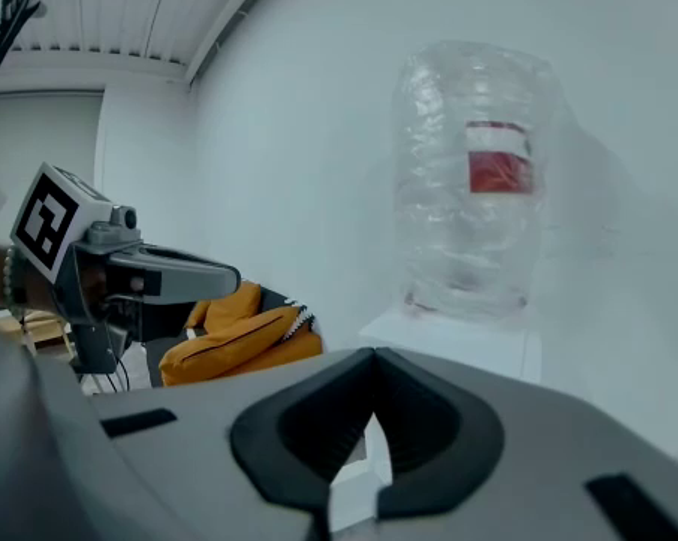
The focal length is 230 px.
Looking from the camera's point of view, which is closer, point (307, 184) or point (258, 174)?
point (307, 184)

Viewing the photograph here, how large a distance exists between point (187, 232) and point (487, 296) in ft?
8.852

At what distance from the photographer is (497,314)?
1.036ft

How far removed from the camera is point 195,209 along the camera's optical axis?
6.768 feet

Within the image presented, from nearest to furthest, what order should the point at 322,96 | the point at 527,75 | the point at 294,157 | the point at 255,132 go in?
the point at 527,75 → the point at 322,96 → the point at 294,157 → the point at 255,132

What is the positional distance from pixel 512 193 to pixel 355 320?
68.3cm

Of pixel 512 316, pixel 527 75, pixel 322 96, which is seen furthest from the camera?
pixel 322 96

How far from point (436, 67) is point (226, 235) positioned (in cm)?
159.0

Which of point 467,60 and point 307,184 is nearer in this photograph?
point 467,60

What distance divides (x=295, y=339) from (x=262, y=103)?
1.171 meters

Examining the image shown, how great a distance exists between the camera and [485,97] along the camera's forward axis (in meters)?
0.217

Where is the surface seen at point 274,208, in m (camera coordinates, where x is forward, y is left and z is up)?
(1.043, 0.310, 0.288)

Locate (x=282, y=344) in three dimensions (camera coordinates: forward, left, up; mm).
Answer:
(914, 232, -301)

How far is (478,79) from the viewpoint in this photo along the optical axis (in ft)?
0.709

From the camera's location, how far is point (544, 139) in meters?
0.216

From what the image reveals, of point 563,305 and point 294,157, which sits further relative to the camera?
point 294,157

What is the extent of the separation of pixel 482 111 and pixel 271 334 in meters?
0.905

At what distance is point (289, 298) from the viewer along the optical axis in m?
1.108

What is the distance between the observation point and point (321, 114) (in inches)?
28.72

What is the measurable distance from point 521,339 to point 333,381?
0.350 meters

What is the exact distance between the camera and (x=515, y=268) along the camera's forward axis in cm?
27.2

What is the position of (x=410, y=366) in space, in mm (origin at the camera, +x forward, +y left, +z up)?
(91, -30, -42)

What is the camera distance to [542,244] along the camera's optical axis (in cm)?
37.2
